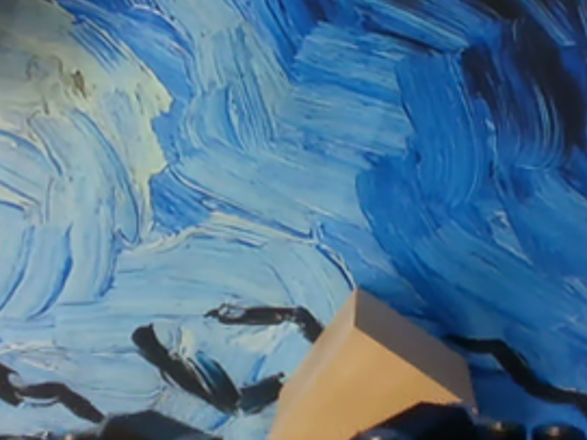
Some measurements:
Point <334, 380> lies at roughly 37.6 centimeters from the camera.
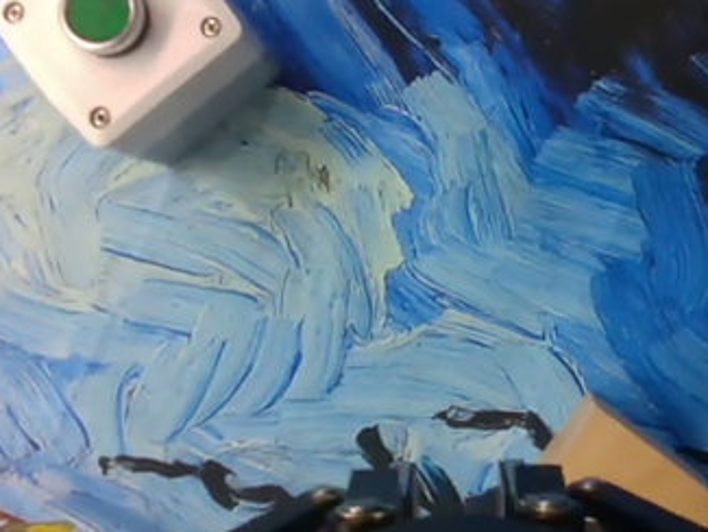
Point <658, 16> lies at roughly 41.2 centimeters from the camera.
